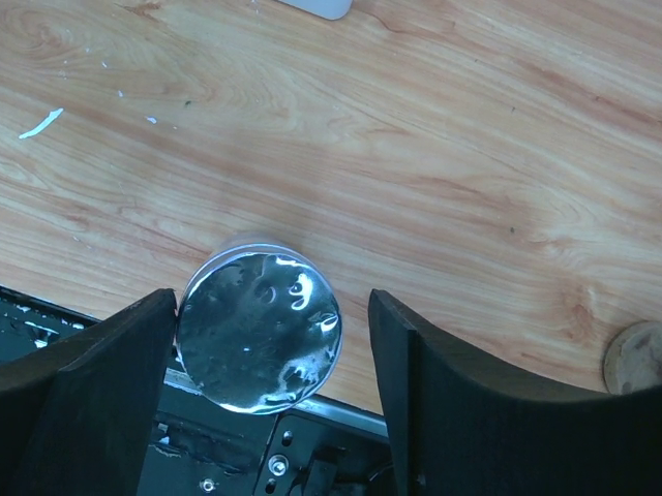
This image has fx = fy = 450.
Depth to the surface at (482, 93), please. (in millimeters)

The surface at (482, 93) appears at a camera distance of 308 mm.

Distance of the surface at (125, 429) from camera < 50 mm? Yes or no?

No.

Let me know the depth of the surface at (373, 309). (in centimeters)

The estimated depth of the surface at (373, 309) from the camera is 14 cm.

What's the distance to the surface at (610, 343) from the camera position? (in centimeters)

The surface at (610, 343) lies at roughly 33 cm from the camera.

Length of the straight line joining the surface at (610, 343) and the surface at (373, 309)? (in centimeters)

A string stretched from the surface at (610, 343) to the surface at (373, 309) would measure 27 cm.

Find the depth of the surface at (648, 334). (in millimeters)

The distance between the lens and the surface at (648, 334) is 322 mm.

